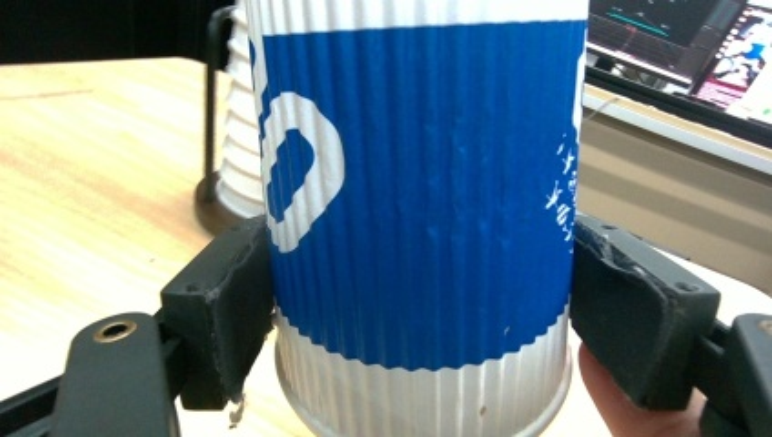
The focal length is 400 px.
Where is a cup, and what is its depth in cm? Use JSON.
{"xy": [419, 210], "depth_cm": 5.9}
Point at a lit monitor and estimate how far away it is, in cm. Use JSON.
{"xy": [692, 46], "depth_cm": 147.1}
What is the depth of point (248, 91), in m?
0.223
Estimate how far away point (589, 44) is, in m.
1.571
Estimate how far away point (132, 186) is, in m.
0.273
